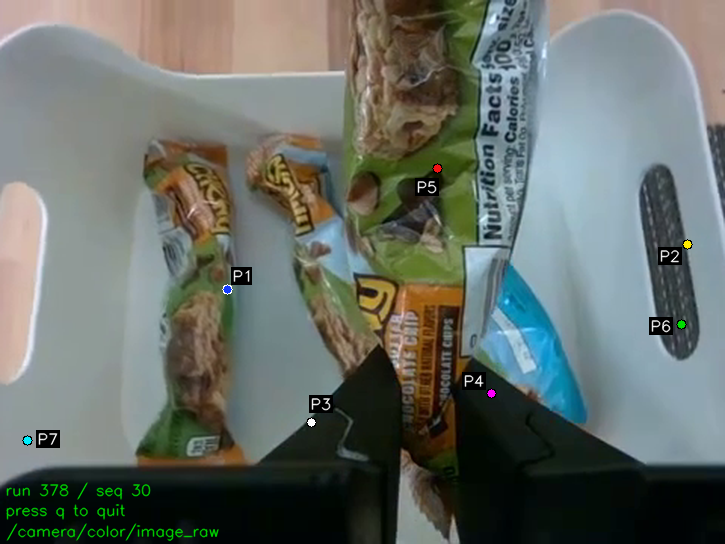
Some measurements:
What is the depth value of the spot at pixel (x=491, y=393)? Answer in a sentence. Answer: The z-distance from the camera to the spot at pixel (x=491, y=393) is 7.8 centimetres.
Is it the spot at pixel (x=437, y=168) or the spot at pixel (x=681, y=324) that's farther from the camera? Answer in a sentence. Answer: Seen from the camera, of the spot at pixel (x=437, y=168) and the spot at pixel (x=681, y=324) the further one is the spot at pixel (x=681, y=324).
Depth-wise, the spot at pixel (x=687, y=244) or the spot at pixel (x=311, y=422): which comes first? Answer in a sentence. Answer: Comparing how far the spot at pixel (x=687, y=244) and the spot at pixel (x=311, y=422) are from the camera, the nearer is the spot at pixel (x=311, y=422).
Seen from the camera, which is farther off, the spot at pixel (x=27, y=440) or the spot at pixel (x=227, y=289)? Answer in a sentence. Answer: Ranking the spot at pixel (x=27, y=440) and the spot at pixel (x=227, y=289) by depth, the farther comes out as the spot at pixel (x=227, y=289).
